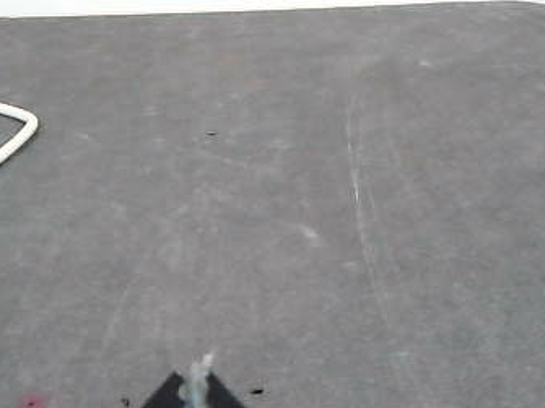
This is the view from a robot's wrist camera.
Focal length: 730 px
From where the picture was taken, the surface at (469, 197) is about 43.6 cm away.
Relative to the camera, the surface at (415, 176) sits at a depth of 45.8 cm.
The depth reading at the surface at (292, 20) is 73.1 cm.
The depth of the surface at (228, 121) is 51.9 cm.
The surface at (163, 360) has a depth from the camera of 30.3 cm.
